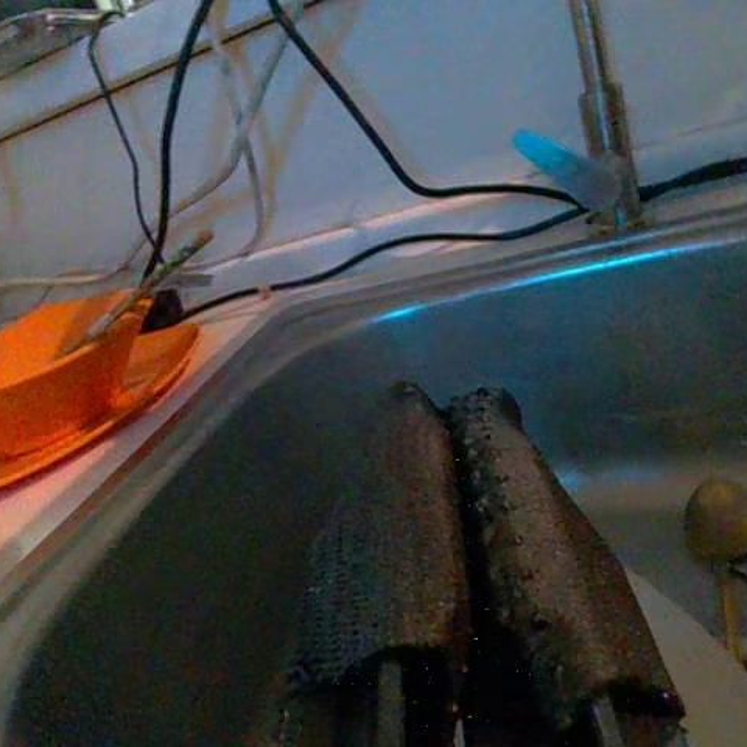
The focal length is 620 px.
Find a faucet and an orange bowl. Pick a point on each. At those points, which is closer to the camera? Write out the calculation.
Faucet: at (601, 100), depth: about 35.9 cm
Orange bowl: at (10, 396), depth: about 32.5 cm
Comparison: 32.5 < 35.9
Answer: orange bowl
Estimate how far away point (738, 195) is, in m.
0.365
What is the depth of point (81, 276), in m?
0.569
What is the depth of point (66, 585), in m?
0.252
